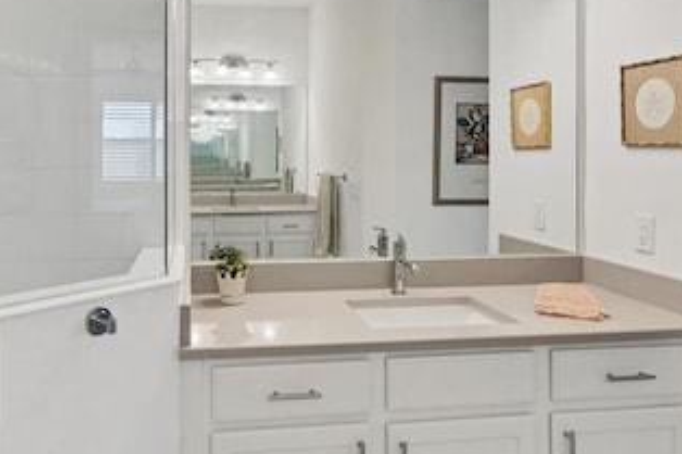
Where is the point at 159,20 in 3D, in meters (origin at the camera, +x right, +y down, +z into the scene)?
(-0.52, -0.59, 1.82)

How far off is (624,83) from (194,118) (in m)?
1.45

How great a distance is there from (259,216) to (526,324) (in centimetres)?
96

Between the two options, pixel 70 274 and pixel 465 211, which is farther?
pixel 465 211

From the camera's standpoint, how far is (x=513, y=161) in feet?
8.57

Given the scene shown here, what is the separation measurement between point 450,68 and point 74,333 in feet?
5.52

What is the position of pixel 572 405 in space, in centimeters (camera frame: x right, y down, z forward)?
(62, 47, 201)

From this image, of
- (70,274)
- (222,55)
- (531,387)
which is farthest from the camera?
(222,55)

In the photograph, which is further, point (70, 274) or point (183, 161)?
point (183, 161)

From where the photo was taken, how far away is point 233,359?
1777 mm

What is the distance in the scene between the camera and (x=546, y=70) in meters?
2.57

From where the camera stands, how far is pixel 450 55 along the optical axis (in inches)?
100

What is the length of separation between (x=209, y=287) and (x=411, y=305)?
0.69 metres

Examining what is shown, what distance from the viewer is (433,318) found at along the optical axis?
7.65 feet

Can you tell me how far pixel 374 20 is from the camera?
2.47 meters

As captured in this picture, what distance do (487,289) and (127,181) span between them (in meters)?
1.37

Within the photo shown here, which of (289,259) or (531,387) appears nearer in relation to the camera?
(531,387)

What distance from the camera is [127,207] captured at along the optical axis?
1.76 m

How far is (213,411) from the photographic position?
1783 mm

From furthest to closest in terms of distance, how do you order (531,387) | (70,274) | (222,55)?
(222,55), (531,387), (70,274)

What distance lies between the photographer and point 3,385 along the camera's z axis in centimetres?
142

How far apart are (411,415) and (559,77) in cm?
139

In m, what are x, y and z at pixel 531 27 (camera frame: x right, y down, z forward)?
(0.70, -0.76, 2.56)
